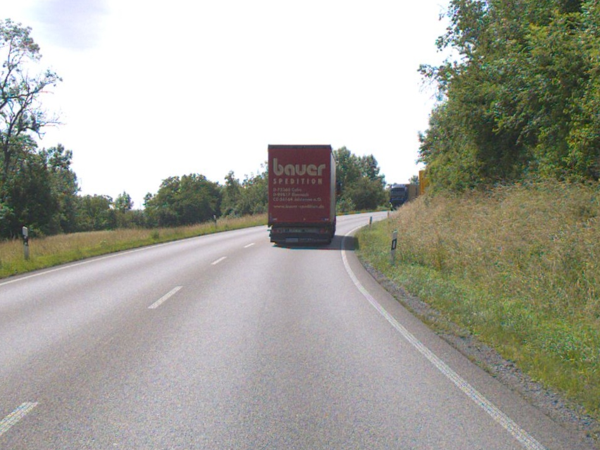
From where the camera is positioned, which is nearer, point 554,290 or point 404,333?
point 404,333

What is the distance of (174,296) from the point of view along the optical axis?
17.5m

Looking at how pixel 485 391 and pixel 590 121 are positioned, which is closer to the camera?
pixel 485 391

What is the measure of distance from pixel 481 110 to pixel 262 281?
16.3 meters

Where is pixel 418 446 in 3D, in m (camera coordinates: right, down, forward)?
(0.79, 1.41, 6.90)

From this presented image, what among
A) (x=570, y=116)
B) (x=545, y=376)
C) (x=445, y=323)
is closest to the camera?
(x=545, y=376)

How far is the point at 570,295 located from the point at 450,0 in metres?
47.8

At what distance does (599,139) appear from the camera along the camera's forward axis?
2277cm

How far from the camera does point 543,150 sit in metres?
29.4

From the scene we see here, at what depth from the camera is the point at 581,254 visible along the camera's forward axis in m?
16.6

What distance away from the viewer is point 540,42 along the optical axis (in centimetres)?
2679

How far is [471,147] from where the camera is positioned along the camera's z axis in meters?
43.5

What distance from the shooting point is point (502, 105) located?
31516mm

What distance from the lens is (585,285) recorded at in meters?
15.7

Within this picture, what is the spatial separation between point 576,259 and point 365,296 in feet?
12.3

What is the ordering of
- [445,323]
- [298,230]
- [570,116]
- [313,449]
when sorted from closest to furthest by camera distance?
[313,449]
[445,323]
[570,116]
[298,230]

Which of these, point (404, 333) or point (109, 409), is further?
point (404, 333)

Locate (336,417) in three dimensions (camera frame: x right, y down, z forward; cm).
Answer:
(27, 136, 759)

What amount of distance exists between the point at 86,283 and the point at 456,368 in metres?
11.9

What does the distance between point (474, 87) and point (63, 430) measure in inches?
1233

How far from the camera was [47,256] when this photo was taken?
93.8 feet

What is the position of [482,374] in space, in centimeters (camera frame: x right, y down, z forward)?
(173, 136, 983)

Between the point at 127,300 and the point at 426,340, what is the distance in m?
6.36
